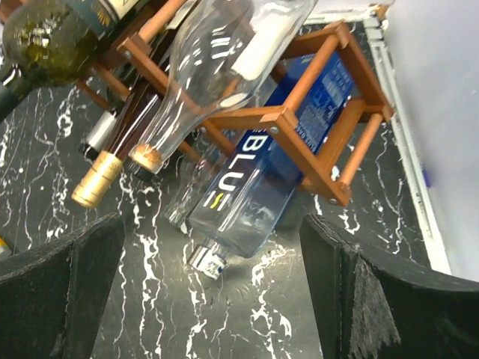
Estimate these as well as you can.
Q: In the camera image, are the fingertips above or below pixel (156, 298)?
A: above
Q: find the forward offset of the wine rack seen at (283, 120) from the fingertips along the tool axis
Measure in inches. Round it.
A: 5
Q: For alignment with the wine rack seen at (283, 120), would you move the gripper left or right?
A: right
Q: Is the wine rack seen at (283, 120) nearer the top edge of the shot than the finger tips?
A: yes
